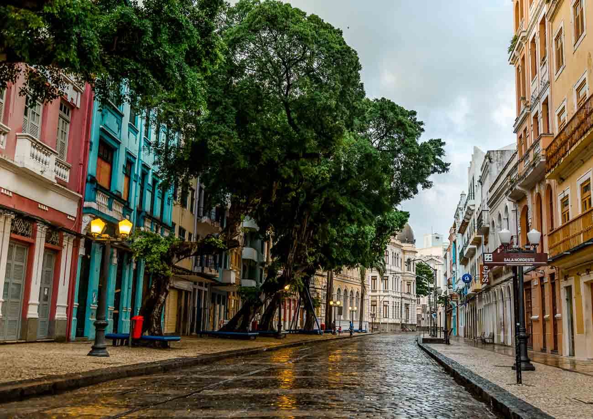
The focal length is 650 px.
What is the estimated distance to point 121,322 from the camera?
27391mm

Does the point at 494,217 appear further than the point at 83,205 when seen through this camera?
Yes

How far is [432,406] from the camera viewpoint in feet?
30.0

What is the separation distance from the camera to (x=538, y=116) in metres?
28.6

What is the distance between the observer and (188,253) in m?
22.5

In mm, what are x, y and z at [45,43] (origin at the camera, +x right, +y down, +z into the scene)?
(-3985, -2640, 10391)

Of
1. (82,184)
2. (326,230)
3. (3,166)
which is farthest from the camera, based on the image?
(326,230)

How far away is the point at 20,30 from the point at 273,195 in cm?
1766

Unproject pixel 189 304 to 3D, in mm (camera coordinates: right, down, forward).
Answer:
(-6220, 5494, 37844)

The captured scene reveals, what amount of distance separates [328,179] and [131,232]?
9.49 metres

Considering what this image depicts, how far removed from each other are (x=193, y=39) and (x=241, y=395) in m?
7.10

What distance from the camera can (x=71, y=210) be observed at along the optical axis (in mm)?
22109

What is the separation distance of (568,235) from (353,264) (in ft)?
74.3

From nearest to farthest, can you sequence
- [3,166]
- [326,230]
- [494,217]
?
[3,166] → [326,230] → [494,217]

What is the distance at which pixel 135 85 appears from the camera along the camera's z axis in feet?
41.2

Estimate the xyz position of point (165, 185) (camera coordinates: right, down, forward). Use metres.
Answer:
(-5.40, -1.00, 26.91)

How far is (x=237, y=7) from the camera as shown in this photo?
82.8 feet

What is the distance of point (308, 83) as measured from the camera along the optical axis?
24.7 meters

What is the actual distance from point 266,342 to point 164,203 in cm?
923

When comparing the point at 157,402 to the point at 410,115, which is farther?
the point at 410,115

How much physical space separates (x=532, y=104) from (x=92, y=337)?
69.0 ft

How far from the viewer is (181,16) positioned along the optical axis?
41.6 feet

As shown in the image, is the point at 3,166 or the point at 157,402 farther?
the point at 3,166
